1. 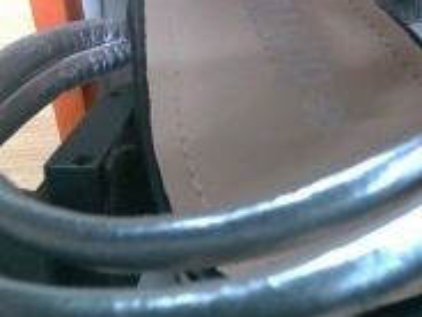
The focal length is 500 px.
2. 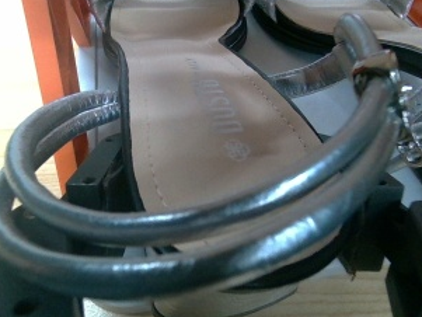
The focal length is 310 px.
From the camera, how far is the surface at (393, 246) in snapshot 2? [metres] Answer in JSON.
{"result_m": 0.072}
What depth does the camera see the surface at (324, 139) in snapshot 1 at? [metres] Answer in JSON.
{"result_m": 0.075}
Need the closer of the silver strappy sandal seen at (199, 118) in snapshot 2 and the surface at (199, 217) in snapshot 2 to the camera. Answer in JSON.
{"result": "surface at (199, 217) in snapshot 2"}
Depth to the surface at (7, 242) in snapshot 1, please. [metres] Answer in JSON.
{"result_m": 0.070}
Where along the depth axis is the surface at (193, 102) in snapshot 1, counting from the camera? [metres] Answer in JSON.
{"result_m": 0.081}
